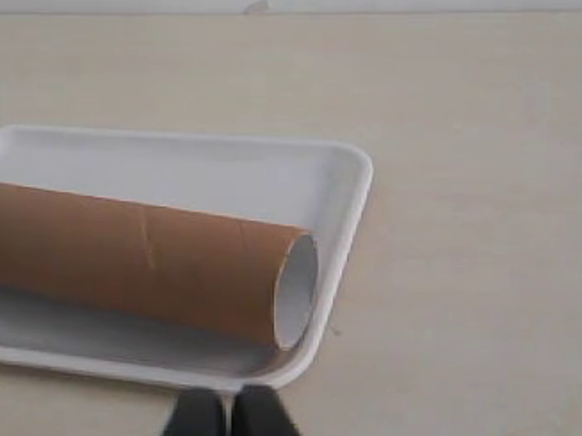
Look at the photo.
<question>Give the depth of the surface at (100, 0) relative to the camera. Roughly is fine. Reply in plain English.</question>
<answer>About 74 cm.</answer>
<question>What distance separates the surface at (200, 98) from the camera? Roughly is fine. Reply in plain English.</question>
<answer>Somewhere near 60 cm.</answer>
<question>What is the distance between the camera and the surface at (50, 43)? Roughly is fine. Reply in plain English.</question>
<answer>Depth: 71 cm.</answer>
